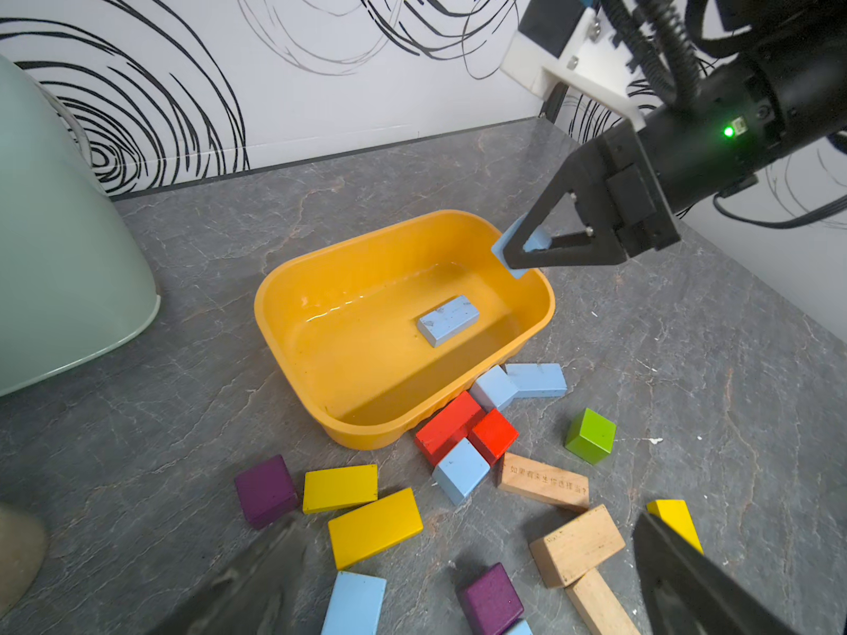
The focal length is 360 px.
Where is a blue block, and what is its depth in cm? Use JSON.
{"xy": [359, 591], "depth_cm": 21.0}
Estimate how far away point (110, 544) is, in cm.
21.8
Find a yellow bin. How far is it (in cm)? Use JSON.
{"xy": [341, 302], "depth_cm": 35.2}
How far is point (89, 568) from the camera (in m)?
0.210
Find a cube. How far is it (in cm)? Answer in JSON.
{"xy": [267, 492], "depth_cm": 22.8}
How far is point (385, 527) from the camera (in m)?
0.246
